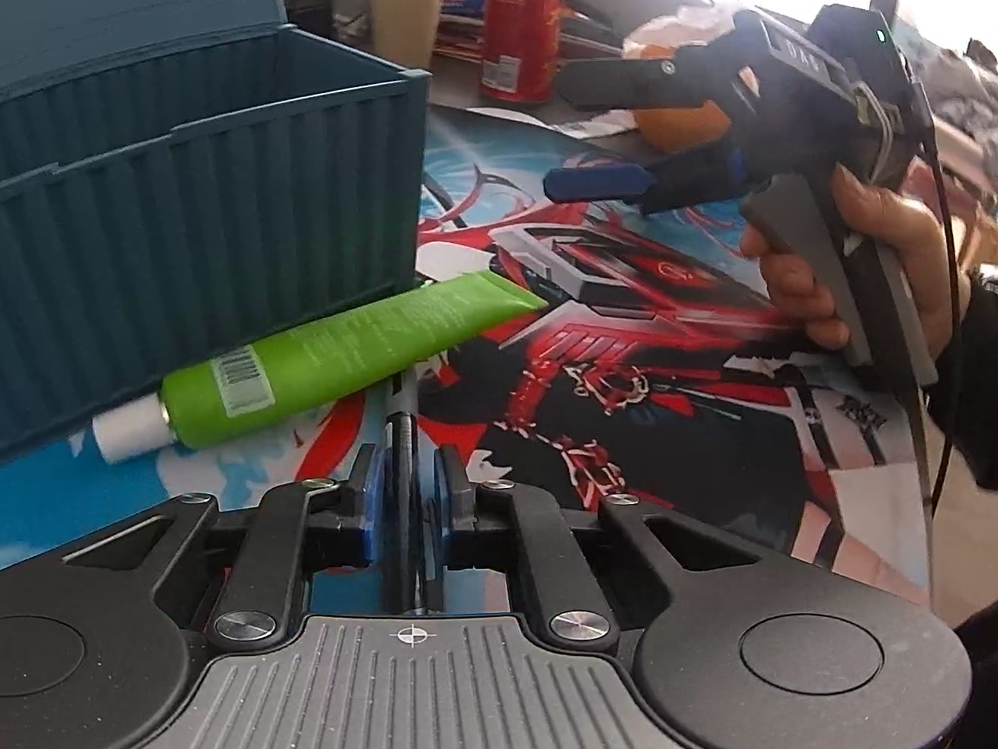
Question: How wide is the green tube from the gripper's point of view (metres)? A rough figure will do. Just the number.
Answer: 0.03

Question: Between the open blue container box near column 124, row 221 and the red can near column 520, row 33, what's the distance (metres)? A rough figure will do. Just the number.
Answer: 0.38

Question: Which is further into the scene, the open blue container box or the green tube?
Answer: green tube

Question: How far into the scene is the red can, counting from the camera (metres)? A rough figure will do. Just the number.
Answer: 0.42

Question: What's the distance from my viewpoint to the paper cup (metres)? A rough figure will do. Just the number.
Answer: 0.48

